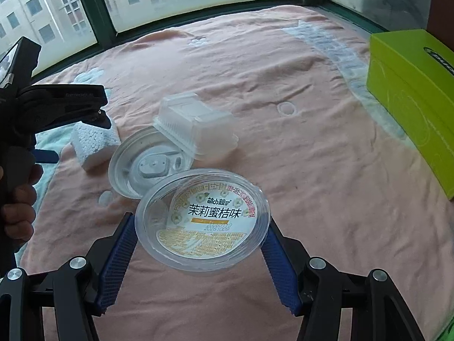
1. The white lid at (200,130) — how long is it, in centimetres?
about 9.1 cm
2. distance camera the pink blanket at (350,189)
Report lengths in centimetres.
about 18.1 cm
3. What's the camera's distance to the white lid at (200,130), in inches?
about 8.4 in
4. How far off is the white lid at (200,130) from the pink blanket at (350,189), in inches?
about 6.0 in
